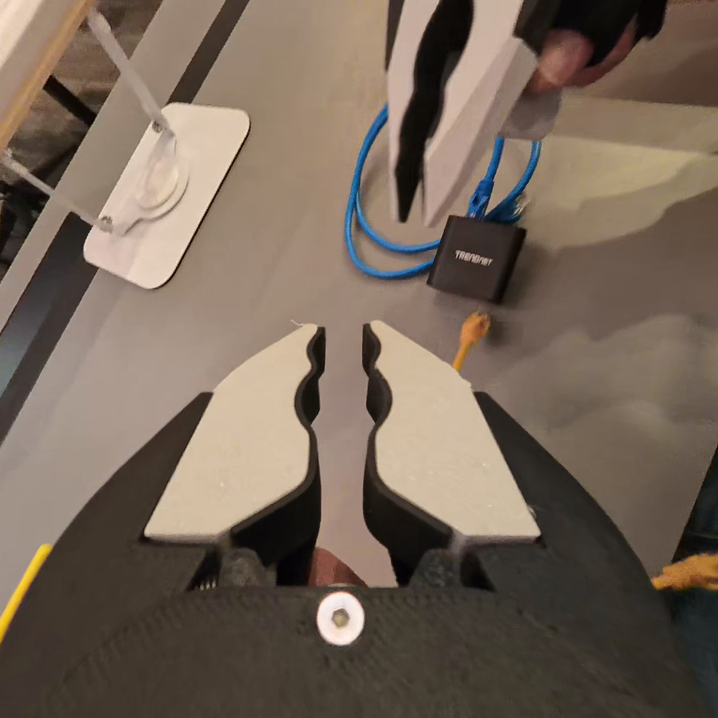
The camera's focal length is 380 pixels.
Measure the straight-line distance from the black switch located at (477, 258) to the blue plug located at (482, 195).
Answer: Roughly 4.6 centimetres.
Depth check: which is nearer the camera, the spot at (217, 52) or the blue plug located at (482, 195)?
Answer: the blue plug located at (482, 195)
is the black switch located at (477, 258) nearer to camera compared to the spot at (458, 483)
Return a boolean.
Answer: False
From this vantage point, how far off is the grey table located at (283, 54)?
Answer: 42.2 centimetres.
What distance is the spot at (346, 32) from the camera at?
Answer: The depth is 39.8 centimetres.
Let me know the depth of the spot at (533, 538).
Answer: Roughly 6.4 centimetres from the viewpoint.
